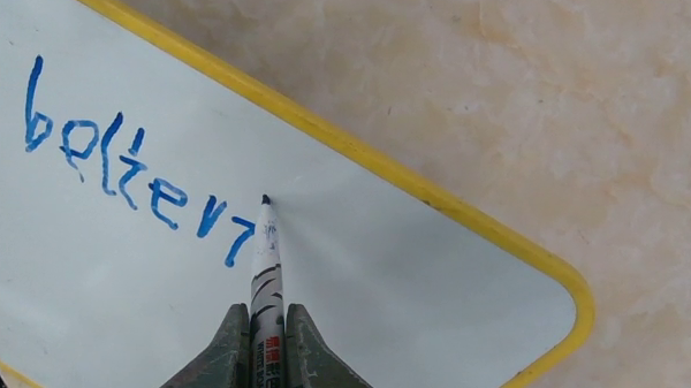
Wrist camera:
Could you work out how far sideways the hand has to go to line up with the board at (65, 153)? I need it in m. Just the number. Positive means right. -0.093
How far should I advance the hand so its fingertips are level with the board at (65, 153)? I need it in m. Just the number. 0.090
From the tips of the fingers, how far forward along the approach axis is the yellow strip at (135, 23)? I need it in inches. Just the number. 3.6
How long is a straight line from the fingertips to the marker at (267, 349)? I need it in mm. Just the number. 44
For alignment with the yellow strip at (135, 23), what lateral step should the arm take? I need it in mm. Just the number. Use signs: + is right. -49
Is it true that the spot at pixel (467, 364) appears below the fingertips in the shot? yes
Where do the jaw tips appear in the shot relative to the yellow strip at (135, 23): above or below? below
